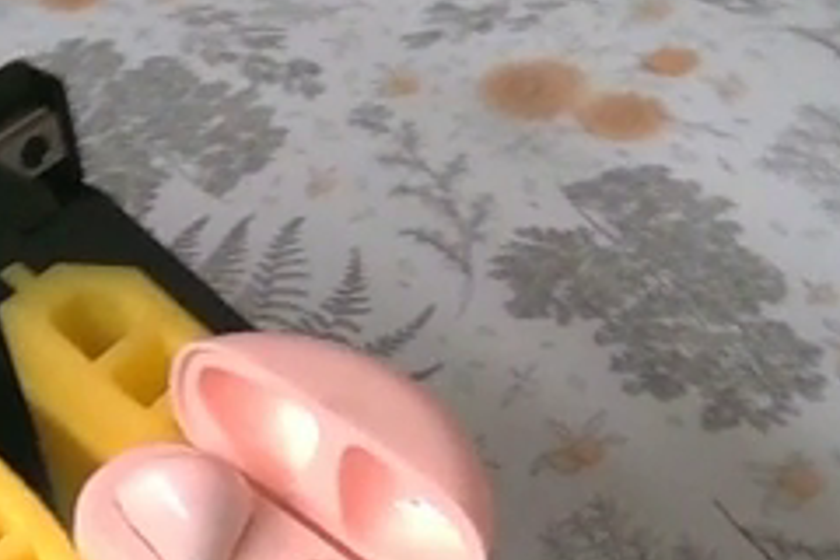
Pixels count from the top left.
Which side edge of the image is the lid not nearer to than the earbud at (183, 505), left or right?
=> left
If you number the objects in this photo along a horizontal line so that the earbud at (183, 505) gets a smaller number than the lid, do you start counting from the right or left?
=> left
